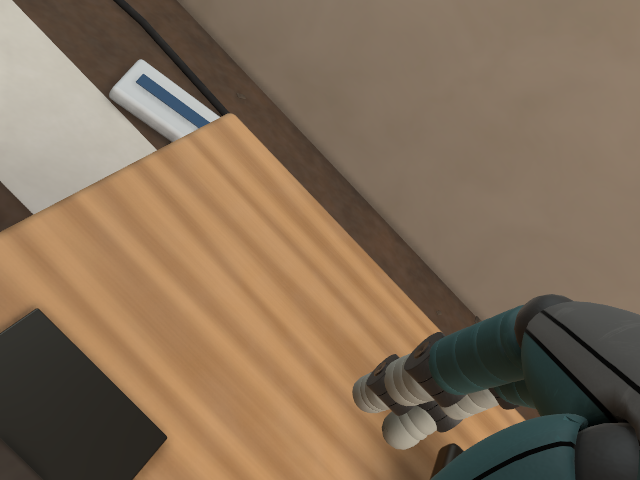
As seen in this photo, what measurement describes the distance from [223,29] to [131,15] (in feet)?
1.217

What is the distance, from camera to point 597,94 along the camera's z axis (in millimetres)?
1926

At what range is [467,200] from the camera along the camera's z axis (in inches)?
88.79

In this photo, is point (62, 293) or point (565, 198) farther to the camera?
point (565, 198)

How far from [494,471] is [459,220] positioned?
2290mm

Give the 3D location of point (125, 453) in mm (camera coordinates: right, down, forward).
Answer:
(-140, 153, 434)

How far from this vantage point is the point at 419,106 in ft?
7.116

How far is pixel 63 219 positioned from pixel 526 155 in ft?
6.093

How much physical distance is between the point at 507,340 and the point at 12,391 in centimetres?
38.8

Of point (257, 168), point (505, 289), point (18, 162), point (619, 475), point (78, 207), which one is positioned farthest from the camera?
point (505, 289)

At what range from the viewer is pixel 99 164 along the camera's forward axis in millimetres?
1634

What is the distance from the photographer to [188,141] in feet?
2.238

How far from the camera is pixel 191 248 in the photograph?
0.594 m

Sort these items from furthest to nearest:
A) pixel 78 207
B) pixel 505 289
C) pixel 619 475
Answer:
pixel 505 289 > pixel 78 207 > pixel 619 475

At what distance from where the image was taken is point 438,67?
208.2 cm

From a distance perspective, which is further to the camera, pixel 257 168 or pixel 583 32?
pixel 583 32

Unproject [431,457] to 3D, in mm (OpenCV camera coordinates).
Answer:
(119, 233, 646)

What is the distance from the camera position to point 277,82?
234.6 cm

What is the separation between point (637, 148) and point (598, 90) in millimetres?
230

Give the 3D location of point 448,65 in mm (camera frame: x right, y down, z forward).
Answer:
(440, -598, 2066)

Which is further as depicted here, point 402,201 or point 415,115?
point 402,201

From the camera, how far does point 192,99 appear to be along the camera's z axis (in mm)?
1981

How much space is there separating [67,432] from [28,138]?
4.300 ft
